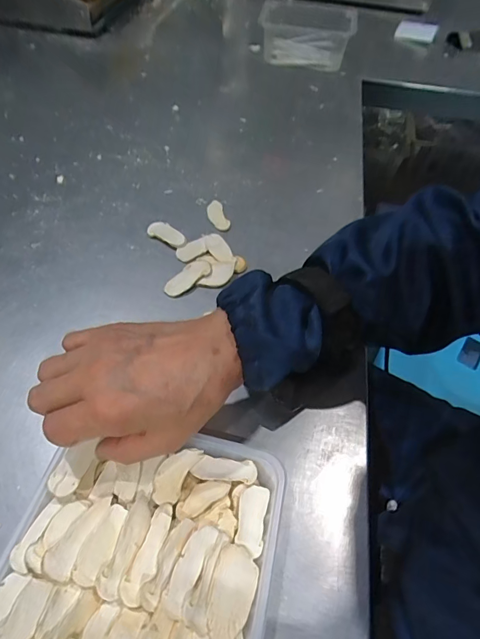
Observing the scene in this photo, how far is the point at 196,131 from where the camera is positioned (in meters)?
0.556

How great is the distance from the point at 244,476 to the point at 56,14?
86.5cm

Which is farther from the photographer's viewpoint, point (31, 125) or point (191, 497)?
point (31, 125)

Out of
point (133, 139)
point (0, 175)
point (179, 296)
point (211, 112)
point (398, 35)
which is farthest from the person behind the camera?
point (398, 35)

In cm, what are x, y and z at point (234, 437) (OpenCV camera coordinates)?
(-0.5, 9.3, 30.9)

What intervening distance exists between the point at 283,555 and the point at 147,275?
0.917ft

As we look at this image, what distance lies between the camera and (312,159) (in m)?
0.540

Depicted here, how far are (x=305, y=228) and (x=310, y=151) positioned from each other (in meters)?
0.158

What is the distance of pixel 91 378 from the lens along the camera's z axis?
0.221 m

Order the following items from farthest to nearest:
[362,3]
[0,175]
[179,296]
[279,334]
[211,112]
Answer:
[362,3] > [211,112] > [0,175] > [179,296] > [279,334]

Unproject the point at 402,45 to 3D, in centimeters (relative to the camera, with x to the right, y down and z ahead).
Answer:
(36.6, -62.1, 88.0)

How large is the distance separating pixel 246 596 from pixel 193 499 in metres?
0.065

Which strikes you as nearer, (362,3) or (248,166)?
(248,166)

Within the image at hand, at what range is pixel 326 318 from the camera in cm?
25.3

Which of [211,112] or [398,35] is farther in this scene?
[398,35]

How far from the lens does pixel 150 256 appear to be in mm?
420

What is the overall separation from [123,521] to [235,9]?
1.043 metres

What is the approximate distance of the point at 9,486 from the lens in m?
0.282

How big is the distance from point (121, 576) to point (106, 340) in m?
0.140

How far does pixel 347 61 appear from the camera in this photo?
0.872 meters

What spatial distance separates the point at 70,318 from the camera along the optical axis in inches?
14.46

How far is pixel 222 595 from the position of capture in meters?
0.227

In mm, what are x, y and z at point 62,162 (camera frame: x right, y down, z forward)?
(-229, -203, 503)
